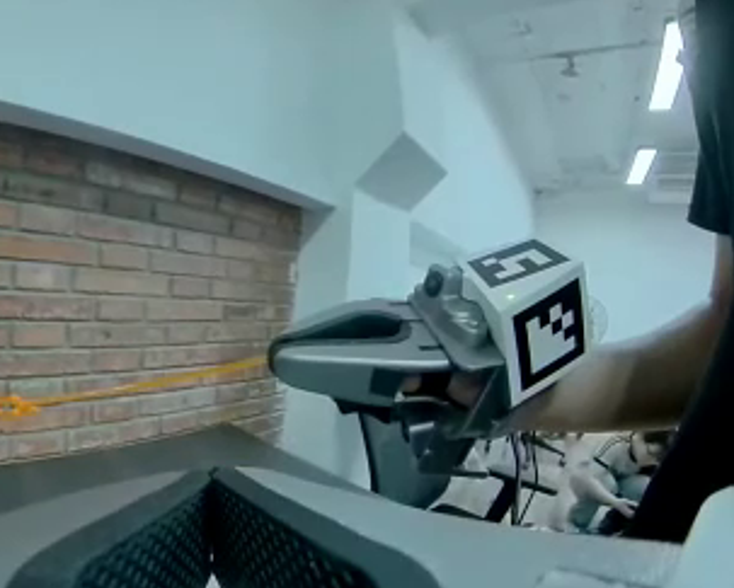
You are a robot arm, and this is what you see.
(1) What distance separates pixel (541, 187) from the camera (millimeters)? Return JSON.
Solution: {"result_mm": 5295}
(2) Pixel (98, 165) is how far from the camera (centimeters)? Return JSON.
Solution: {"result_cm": 58.0}
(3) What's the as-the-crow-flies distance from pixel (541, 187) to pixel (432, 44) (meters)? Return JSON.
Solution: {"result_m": 4.598}
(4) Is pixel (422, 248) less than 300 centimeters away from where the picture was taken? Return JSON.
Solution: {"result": true}
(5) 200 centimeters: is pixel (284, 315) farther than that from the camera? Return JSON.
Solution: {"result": false}
